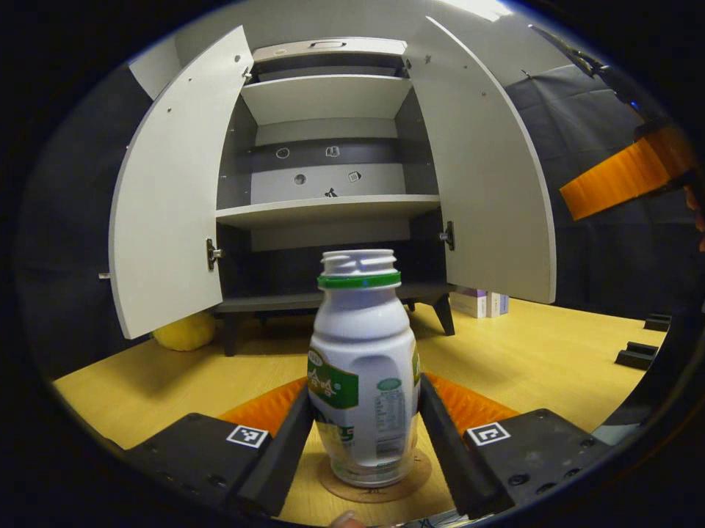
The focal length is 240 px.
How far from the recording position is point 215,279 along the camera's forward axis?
15.55 inches

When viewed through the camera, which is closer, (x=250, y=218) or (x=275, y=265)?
(x=250, y=218)

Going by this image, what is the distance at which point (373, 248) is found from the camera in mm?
696

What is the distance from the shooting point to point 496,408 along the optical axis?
0.251 ft

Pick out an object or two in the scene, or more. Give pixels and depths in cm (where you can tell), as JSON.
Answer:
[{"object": "bottle", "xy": [363, 381], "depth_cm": 9.1}, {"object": "coaster", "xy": [375, 496]}, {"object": "cabinet", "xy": [330, 183], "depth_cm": 71.7}, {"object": "table", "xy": [543, 352], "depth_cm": 30.1}]

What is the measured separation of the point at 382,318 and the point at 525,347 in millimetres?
436

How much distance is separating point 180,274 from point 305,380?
283 millimetres

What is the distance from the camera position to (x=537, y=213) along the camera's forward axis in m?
0.209

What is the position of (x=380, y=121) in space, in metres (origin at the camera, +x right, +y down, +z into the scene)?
(0.093, -0.600, 0.715)

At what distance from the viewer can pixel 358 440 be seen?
0.090 m

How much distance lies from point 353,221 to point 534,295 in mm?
520

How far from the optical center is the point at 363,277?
0.099 meters

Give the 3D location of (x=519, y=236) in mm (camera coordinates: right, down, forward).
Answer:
(217, -42, 249)

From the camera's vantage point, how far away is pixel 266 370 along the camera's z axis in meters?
0.379

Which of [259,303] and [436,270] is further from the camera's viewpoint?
[436,270]

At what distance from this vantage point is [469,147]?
31.7 cm

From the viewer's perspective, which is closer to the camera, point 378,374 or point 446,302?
point 378,374

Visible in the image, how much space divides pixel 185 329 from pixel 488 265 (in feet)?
2.150
